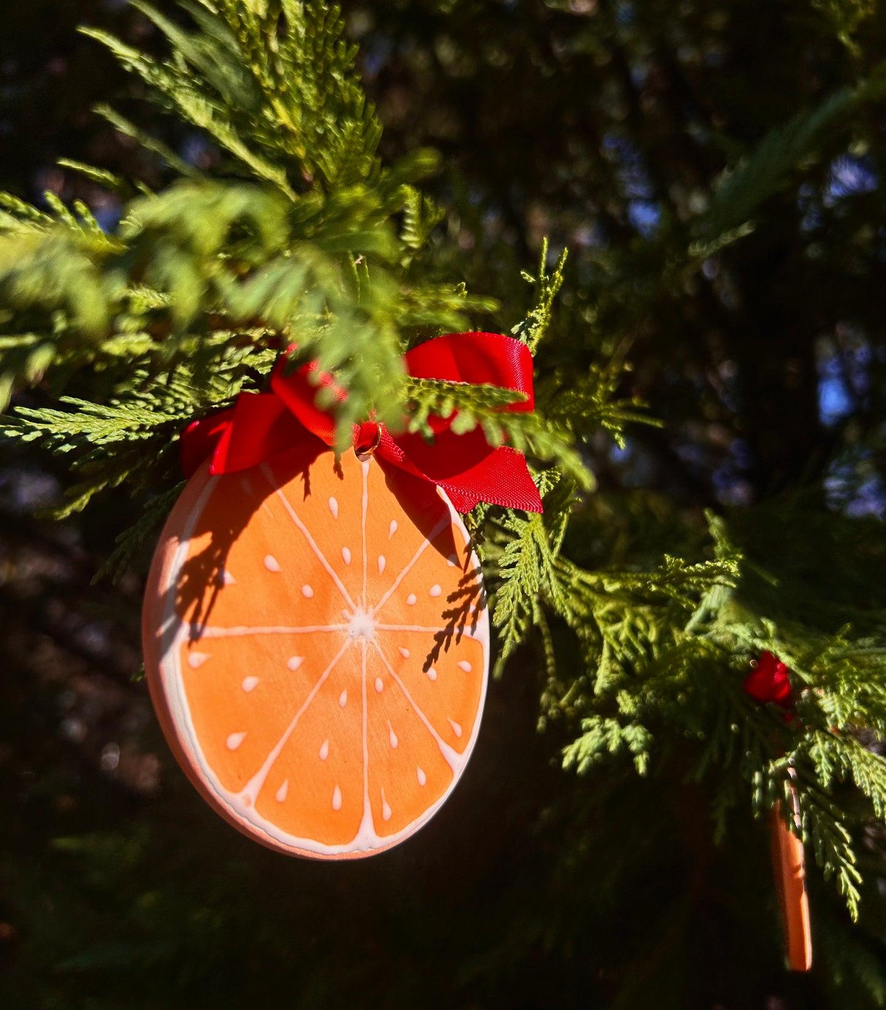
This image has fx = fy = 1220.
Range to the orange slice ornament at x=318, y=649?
approx. 24.4 centimetres
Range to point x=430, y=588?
approx. 26.4 centimetres
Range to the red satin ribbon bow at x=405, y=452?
approx. 25.5 centimetres
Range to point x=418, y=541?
approx. 26.3 centimetres
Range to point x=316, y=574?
approx. 24.6 centimetres
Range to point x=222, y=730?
approx. 23.0 centimetres
